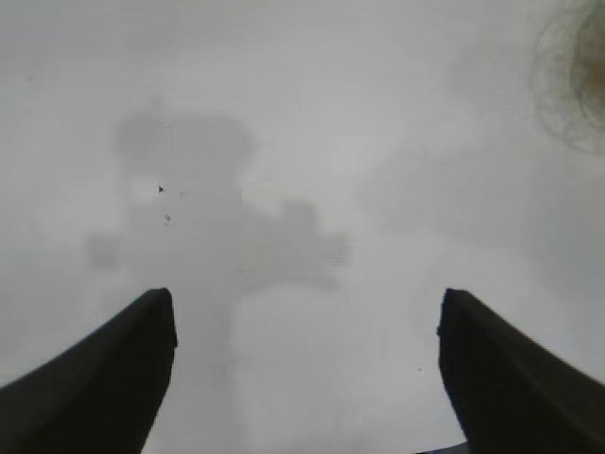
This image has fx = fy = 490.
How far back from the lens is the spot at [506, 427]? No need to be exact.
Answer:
The spot at [506, 427] sits about 9 cm away.
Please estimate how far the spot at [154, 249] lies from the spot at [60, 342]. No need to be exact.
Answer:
Somewhere around 10 cm.
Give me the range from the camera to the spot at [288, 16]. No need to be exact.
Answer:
It's roughly 35 cm from the lens.
